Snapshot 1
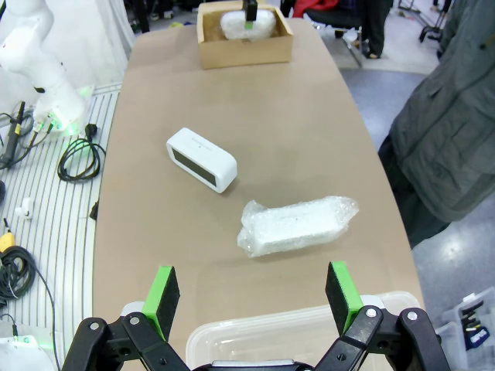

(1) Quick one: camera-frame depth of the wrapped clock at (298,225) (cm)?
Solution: 41.8 centimeters.
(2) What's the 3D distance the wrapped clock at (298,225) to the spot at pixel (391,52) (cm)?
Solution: 266.8 centimeters.
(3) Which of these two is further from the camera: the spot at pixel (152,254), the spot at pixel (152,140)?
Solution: The spot at pixel (152,140).
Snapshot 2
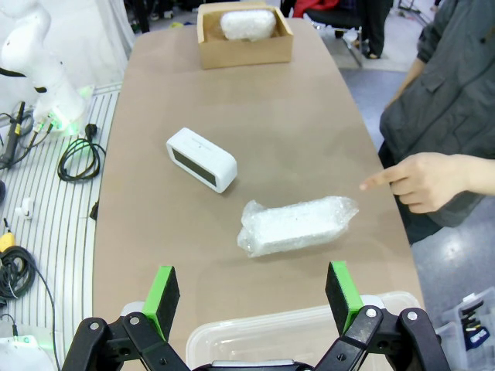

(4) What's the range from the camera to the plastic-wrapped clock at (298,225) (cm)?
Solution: 41.9 centimeters.
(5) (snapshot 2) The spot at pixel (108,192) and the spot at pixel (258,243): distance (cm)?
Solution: 33.5 centimeters.
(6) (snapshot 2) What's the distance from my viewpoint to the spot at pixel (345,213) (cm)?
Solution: 42.4 centimeters.
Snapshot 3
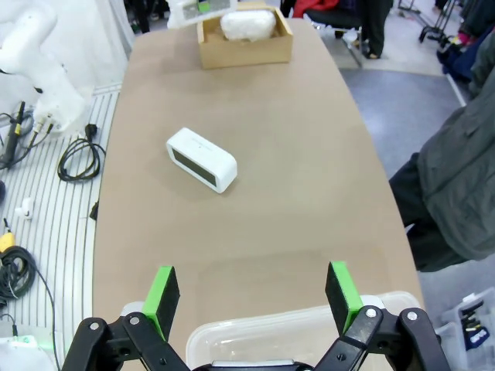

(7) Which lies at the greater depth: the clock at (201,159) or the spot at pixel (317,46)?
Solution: The spot at pixel (317,46).
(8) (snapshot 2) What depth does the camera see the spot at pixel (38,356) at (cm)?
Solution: 43.3 centimeters.
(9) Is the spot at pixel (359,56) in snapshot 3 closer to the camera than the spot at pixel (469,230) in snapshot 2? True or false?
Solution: False.
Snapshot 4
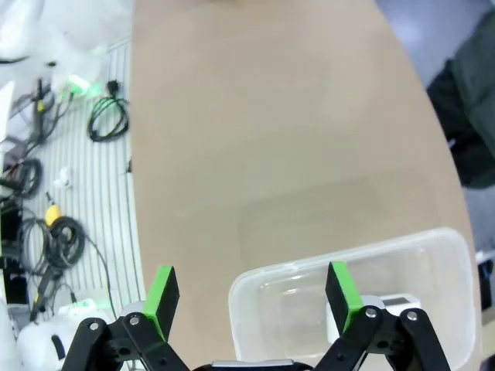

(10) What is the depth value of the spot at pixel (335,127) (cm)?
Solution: 46.3 centimeters.
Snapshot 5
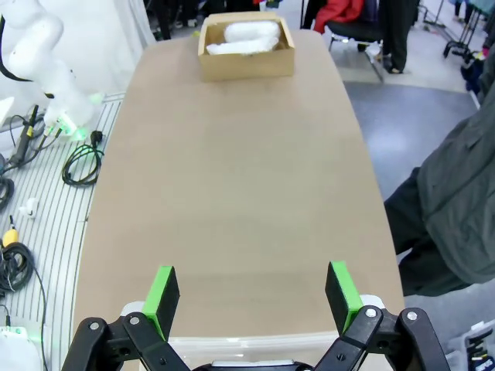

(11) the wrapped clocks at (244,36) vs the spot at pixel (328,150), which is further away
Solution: The wrapped clocks at (244,36).
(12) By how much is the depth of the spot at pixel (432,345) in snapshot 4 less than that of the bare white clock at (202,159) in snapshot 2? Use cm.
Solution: 41.1 centimeters.
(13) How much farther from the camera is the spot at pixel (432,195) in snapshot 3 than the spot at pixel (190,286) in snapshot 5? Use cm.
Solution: 17.7 centimeters.
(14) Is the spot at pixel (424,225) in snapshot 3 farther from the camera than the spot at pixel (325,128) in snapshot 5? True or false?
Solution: True.
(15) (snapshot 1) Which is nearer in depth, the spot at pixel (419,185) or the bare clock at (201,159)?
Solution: The bare clock at (201,159).
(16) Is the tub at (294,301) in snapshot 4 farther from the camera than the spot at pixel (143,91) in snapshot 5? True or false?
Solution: False.
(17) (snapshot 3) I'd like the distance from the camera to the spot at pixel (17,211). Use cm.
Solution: 59.2 centimeters.
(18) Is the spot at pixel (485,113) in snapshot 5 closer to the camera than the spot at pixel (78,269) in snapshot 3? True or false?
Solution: True.
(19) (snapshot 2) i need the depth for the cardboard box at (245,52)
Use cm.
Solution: 67.1 centimeters.
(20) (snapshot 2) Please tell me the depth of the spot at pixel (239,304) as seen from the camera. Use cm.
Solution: 43.6 centimeters.
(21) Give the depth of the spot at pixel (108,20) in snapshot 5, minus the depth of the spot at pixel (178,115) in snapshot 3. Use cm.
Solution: 79.8 centimeters.
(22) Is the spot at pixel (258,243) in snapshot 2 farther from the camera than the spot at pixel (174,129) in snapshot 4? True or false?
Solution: False.
